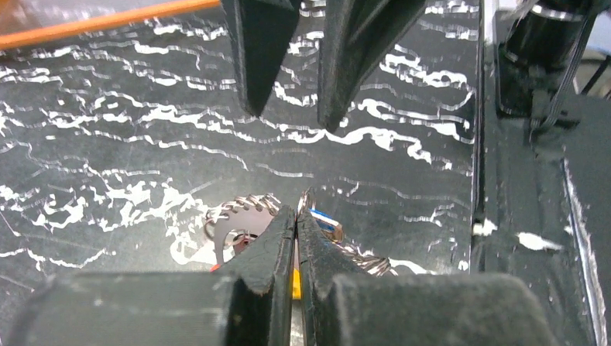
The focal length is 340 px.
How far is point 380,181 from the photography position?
0.283m

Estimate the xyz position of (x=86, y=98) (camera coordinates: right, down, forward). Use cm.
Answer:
(-25.4, -8.6, 38.1)

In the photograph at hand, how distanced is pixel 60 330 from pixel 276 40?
16.2cm

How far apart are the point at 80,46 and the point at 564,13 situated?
0.565m

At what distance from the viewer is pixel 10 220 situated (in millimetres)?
282

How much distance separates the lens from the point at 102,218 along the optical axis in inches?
10.91

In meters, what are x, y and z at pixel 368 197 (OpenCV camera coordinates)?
(0.051, 0.020, 0.274)

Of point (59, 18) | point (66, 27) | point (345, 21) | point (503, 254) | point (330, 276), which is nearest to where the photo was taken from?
point (330, 276)

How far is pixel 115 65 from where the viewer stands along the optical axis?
0.420m

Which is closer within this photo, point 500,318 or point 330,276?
point 500,318

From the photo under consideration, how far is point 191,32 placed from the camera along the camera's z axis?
17.99 inches

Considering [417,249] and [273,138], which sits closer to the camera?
[417,249]

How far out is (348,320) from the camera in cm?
3.4

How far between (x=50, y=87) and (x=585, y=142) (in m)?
0.572

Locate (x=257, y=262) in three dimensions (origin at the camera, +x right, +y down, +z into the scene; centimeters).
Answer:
(-1.2, 2.2, 8.3)

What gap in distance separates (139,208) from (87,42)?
32.3cm

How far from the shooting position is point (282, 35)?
0.565 feet

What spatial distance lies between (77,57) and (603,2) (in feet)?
1.885

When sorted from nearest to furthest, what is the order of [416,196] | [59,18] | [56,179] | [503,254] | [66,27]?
[503,254] < [416,196] < [56,179] < [66,27] < [59,18]

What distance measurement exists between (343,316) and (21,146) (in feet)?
1.402

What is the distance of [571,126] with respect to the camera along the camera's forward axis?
12.01 inches

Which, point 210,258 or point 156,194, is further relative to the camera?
point 156,194

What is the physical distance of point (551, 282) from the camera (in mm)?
226
